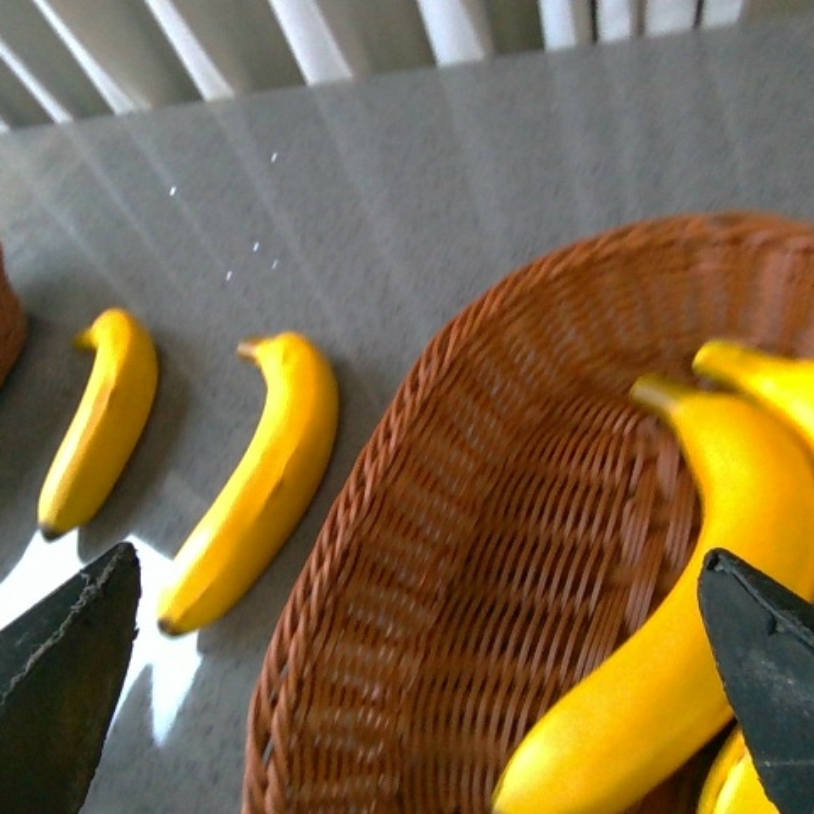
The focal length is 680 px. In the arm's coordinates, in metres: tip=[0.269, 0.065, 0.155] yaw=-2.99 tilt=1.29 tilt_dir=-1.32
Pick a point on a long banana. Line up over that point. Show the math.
Long banana: pixel (117, 399)
Where the gripper would land: (544, 806)
Error right in the image ≈ -0.223 m
Error up in the image ≈ 0.240 m
Image right, in the arm's axes = (cos(yaw), sin(yaw)) = (cos(-2.99), sin(-2.99)) = (-0.989, -0.151)
Image up, in the arm's axes = (-sin(yaw), cos(yaw)) = (0.151, -0.989)
Move = error right * image right + error up * image up = -0.223 * (-0.989, -0.151) + 0.240 * (0.151, -0.989) = (0.257, -0.204) m
New position = tip + move = (0.269, 0.065) + (0.257, -0.204) = (0.526, -0.139) m
Distance to move = sqrt(0.257^2 + (-0.204)^2) = 0.328 m
Lined up before moving (within 0.02 m)? 0.328 >= 0.02, so no
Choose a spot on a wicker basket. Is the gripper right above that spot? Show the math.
Wicker basket: pixel (512, 521)
Where the gripper would land: (544, 806)
Error right in the image ≈ 0.002 m
Error up in the image ≈ 0.124 m
Image right, in the arm's axes = (cos(yaw), sin(yaw)) = (cos(-2.99), sin(-2.99)) = (-0.989, -0.151)
Image up, in the arm's axes = (-sin(yaw), cos(yaw)) = (0.151, -0.989)
Move = error right * image right + error up * image up = 0.002 * (-0.989, -0.151) + 0.124 * (0.151, -0.989) = (0.017, -0.123) m
New position = tip + move = (0.269, 0.065) + (0.017, -0.123) = (0.286, -0.058) m
Distance to move = sqrt(0.017^2 + (-0.123)^2) = 0.124 m
Lined up (within 0.02 m)? 0.124 >= 0.02, so no
